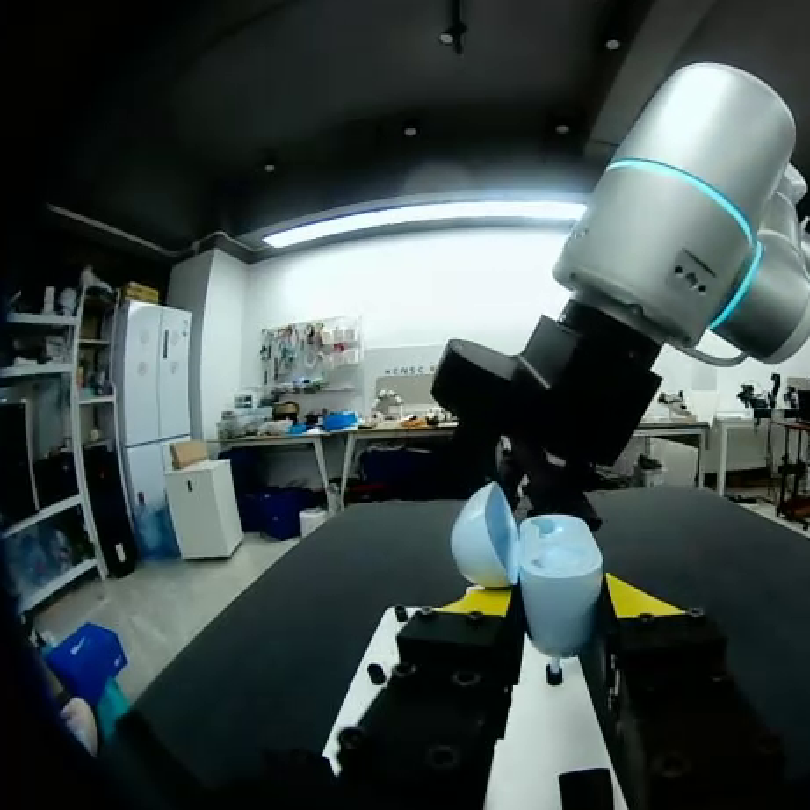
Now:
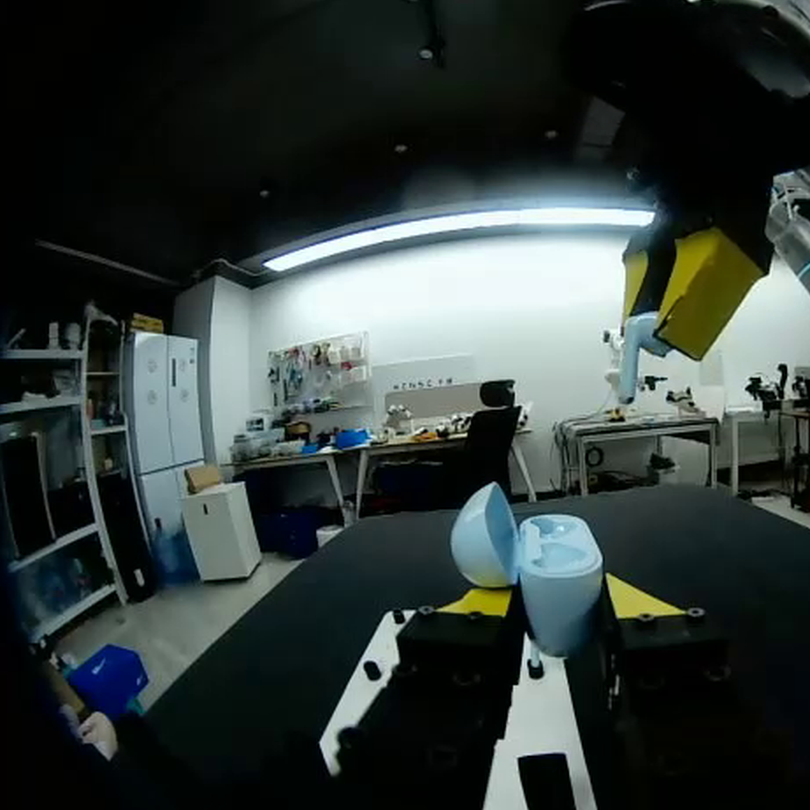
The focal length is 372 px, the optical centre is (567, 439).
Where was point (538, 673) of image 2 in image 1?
[557, 680]
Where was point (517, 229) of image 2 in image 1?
[522, 221]
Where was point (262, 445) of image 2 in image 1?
[249, 423]
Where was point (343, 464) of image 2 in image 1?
[330, 447]
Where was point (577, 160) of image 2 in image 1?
[586, 156]
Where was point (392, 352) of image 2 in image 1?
[386, 336]
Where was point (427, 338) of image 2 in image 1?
[423, 324]
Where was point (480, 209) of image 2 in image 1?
[485, 199]
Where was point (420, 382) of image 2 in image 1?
[412, 368]
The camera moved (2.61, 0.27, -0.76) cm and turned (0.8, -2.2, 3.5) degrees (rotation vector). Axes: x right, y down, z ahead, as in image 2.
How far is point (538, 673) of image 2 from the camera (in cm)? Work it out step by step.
Same point in image 1: (557, 680)
Lens distortion: too large to triangulate
Depth by eye ≈ 21.2 cm
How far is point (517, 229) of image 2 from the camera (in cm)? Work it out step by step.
Same point in image 1: (522, 221)
Lens distortion: too large to triangulate
Depth by eye ≈ 290.9 cm
